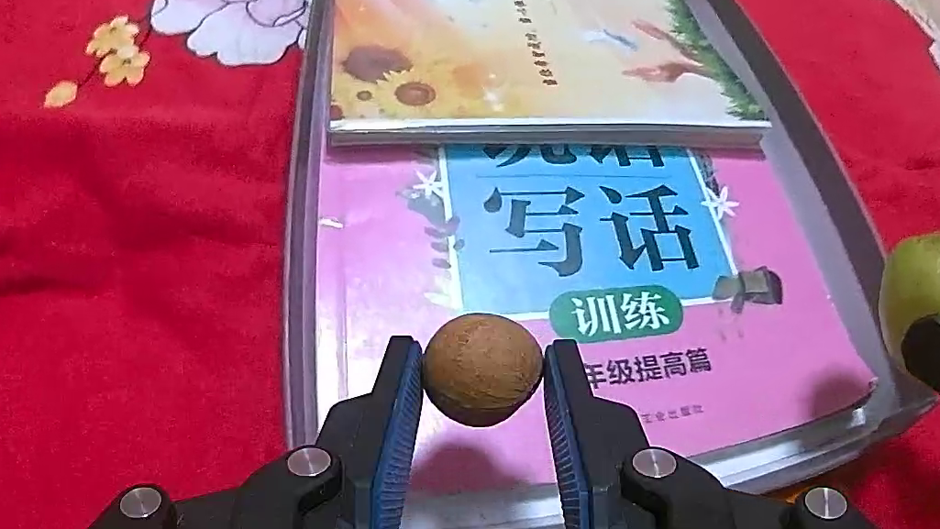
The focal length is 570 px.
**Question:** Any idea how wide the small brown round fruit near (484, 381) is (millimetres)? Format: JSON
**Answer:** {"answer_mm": 25}

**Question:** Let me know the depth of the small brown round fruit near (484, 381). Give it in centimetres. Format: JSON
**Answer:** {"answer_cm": 11.1}

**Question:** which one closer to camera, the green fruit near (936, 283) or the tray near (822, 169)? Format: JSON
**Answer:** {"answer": "green fruit"}

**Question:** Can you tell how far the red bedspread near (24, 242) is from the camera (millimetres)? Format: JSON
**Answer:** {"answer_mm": 165}

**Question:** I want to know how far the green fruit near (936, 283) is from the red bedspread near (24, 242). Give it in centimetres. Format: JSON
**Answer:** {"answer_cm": 31.1}

